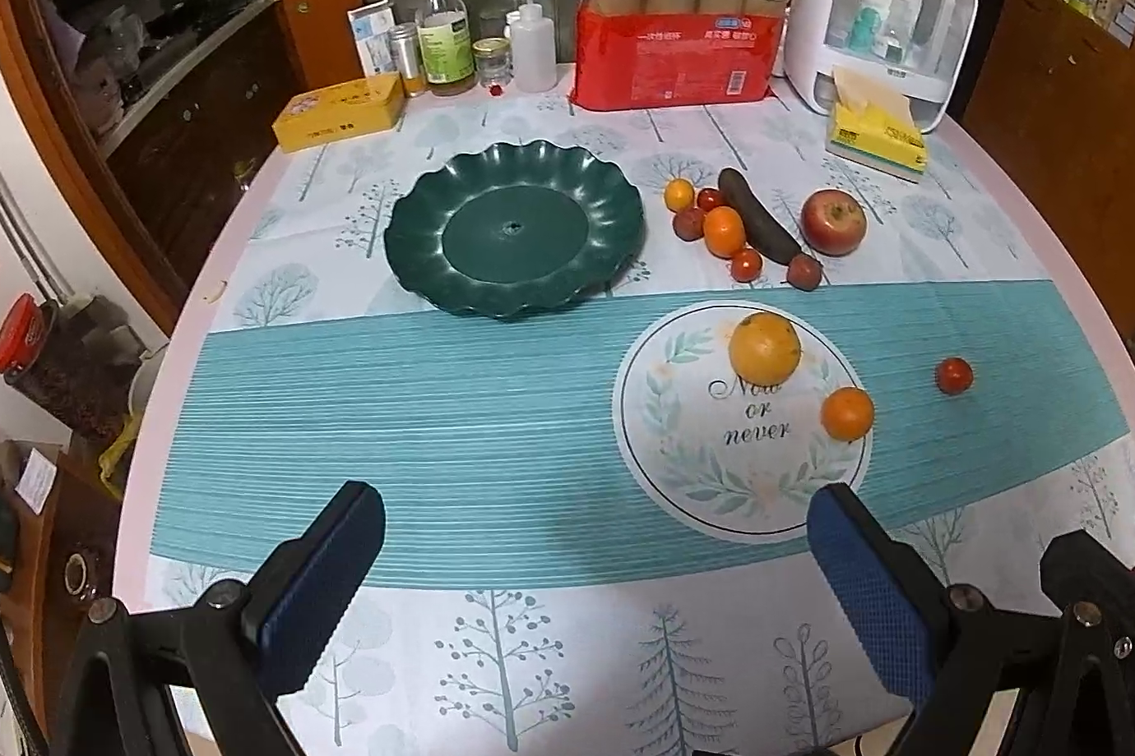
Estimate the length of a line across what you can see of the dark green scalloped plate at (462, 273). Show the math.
Real size ≈ 24.4 cm
Edge pixels: (388, 261), (640, 198)
Size in the image = √((640 - 388)² + (261 - 198)²) = 260 px
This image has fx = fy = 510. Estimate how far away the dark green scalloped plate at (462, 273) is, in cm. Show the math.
Distance = focal length × real size / size in the image = 510 × 24.4 / 260 = 47.9 cm
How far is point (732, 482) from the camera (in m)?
0.333
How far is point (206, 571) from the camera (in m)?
0.278
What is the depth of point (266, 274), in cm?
45.7
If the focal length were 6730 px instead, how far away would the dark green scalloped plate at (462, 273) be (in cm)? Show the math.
Distance = focal length × real size / size in the image = 6730 × 24.4 / 260 = 631.6 cm
